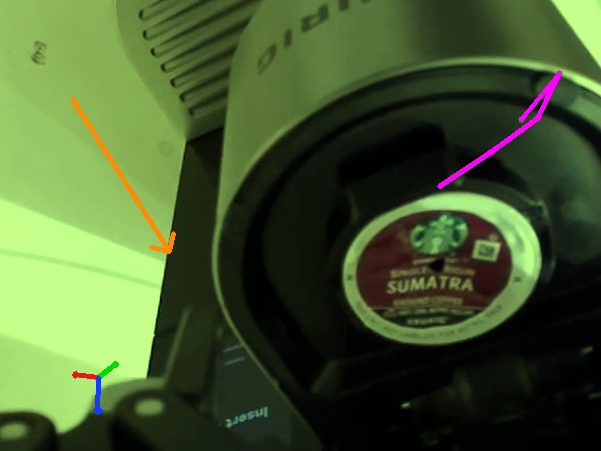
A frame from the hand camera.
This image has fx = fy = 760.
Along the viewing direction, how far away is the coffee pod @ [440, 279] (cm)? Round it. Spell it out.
Twenty centimetres

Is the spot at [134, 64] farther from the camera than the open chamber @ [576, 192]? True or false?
True

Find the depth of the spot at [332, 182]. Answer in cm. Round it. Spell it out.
Nineteen centimetres

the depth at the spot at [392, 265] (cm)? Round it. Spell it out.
Twenty centimetres

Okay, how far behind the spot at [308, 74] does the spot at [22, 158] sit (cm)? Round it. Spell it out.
Thirty-three centimetres

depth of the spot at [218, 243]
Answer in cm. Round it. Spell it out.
Nineteen centimetres

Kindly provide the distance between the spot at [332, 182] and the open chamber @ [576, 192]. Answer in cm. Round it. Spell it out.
Six centimetres

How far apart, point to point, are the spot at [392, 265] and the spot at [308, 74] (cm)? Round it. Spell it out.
Five centimetres

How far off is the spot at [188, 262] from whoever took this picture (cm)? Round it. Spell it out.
Thirty-seven centimetres

